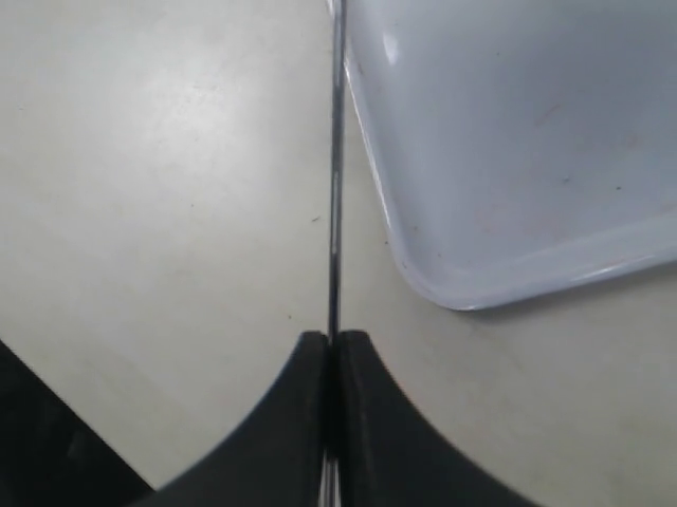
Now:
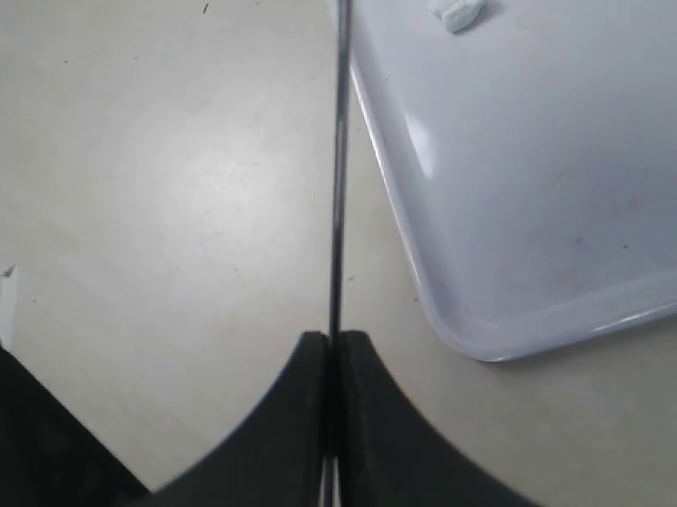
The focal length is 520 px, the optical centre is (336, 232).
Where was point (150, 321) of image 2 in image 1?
[100, 259]
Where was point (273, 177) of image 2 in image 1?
[234, 104]
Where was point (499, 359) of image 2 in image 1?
[471, 307]
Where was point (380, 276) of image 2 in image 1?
[348, 216]
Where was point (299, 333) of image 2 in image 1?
[260, 276]
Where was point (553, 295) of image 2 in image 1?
[534, 240]
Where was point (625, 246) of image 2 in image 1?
[617, 189]
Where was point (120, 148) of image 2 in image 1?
[64, 66]
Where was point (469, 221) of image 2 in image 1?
[447, 157]
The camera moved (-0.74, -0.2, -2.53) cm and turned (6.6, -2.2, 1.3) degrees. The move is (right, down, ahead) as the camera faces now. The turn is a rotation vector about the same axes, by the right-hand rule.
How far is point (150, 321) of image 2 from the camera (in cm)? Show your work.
Same point in image 1: (100, 259)
Lens distortion: small
Without the rotation = (100, 259) rotated by (-6.6, 2.2, -1.3) degrees = (122, 324)
Disparity in x = 122 - 150 = -28 px
Pixels from centre = 122 - 336 = -214 px
Depth = (focal length × move right - pixels from centre × move ahead) / disparity = (520 × (-0.74) - (-214) × (-2.53)) / (-28) = (-384.8 - 541.42) / (-28) = -926.22 / (-28) = 33.1 cm
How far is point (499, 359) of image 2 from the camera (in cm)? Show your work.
Same point in image 1: (471, 307)
Lens distortion: small
Without the rotation = (471, 307) rotated by (-6.6, 2.2, -1.3) degrees = (498, 367)
Disparity in y = 367 - 359 = 8 px, too small to triangulate
Depth ≈ 23.1 cm
